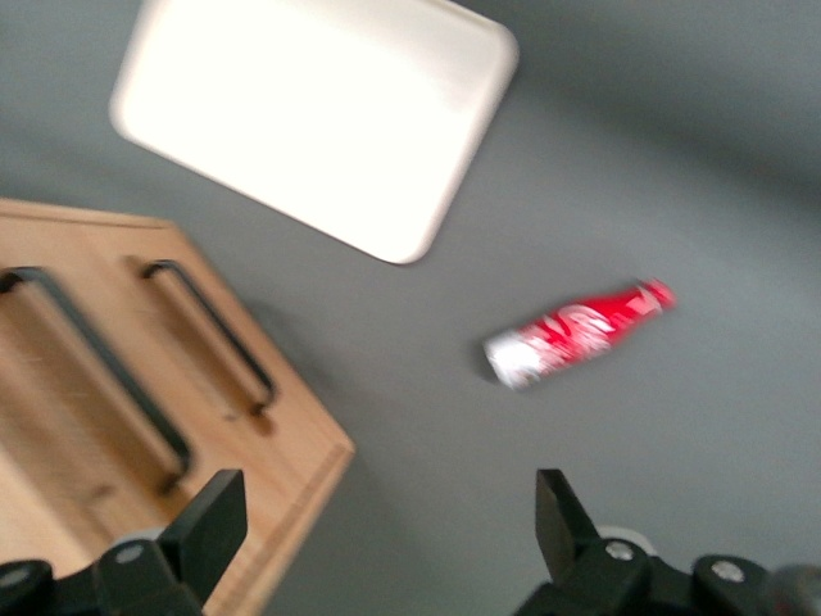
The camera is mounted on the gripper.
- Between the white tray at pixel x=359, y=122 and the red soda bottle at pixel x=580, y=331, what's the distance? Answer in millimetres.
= 322
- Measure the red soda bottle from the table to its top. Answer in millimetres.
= 39
